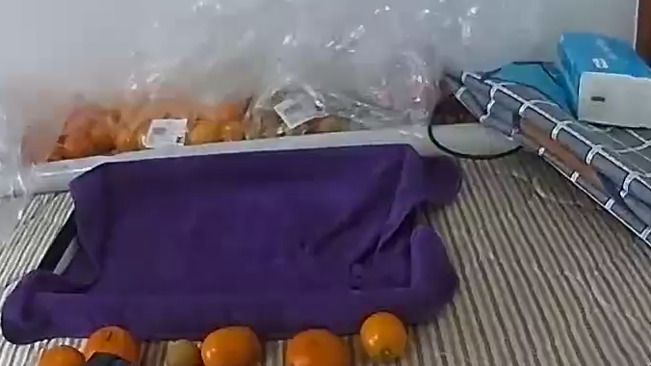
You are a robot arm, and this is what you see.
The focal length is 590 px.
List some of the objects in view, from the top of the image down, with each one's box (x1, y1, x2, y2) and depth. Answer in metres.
1. purple towel: [2, 144, 460, 344]; 0.512 m
2. orange citrus fruit: [359, 312, 408, 361]; 0.392 m

